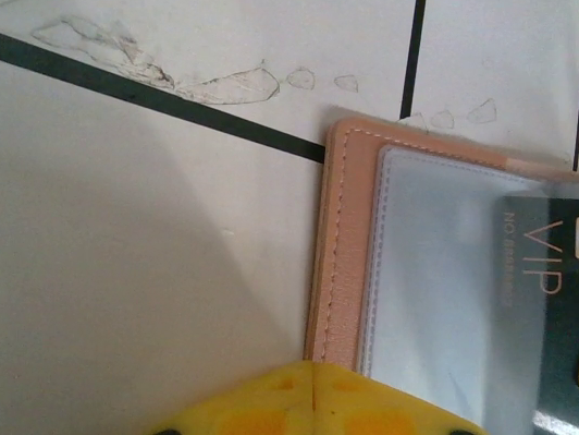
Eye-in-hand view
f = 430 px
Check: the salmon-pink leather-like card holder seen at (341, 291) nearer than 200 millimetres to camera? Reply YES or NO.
YES
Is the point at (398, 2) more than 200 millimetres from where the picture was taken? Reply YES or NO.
NO
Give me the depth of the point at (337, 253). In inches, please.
approximately 3.6 inches
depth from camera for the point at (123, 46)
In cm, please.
approximately 7.4 centimetres
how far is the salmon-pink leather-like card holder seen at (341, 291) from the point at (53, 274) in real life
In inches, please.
approximately 2.2 inches
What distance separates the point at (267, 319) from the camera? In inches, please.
approximately 3.6 inches
